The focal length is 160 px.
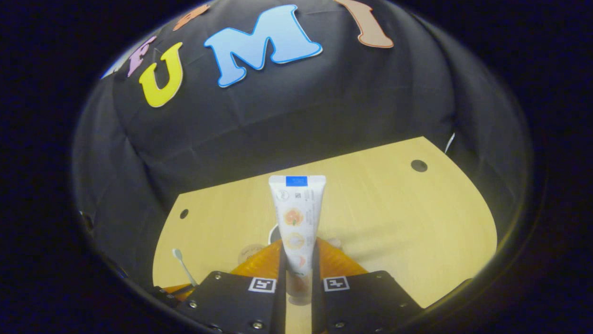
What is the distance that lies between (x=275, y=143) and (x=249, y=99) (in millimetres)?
197

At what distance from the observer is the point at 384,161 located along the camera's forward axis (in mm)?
407

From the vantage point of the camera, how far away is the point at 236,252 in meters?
0.28

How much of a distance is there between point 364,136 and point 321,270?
517 mm

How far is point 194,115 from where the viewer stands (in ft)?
1.50

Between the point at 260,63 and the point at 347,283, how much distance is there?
1.806 ft

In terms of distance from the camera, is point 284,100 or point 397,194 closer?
point 397,194

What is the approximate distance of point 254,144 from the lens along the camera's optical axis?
1.720 ft

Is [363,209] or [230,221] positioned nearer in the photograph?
[363,209]

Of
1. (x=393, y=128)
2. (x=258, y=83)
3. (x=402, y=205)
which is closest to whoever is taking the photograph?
(x=402, y=205)

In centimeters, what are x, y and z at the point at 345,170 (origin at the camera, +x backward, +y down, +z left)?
(-42.2, 1.2, -14.1)

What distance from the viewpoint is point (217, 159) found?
0.57 m

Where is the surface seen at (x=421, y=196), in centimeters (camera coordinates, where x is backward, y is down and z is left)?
(-26.5, 7.8, -29.9)

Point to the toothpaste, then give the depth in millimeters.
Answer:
[297,220], 97 millimeters

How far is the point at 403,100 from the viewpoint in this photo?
41.0 centimetres

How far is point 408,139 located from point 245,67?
681 millimetres

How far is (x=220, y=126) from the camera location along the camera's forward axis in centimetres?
48.8

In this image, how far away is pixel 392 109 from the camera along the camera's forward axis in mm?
433
